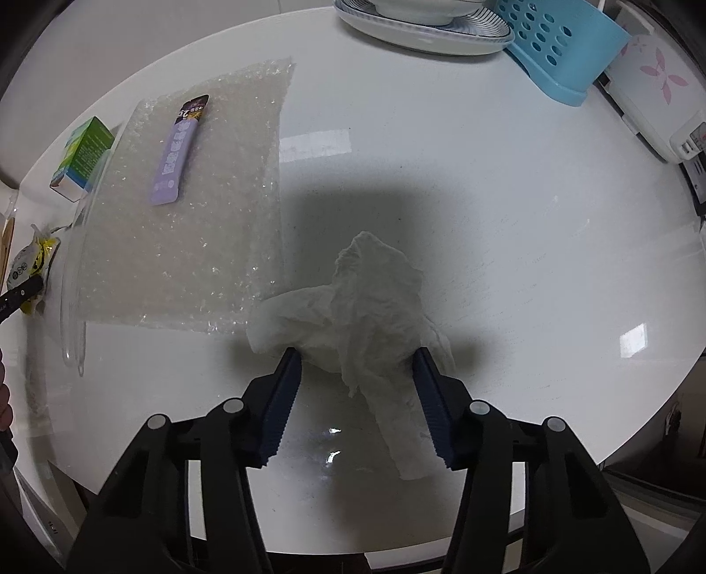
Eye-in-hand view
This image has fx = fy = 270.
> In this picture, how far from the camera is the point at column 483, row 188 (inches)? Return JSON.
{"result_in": 6.0}
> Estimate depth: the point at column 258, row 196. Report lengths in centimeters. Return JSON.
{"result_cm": 14.9}
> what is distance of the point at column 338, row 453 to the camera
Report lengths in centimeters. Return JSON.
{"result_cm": 12.4}
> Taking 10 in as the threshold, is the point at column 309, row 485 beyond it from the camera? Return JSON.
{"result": false}
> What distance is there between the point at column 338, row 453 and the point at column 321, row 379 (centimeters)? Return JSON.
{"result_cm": 4.2}
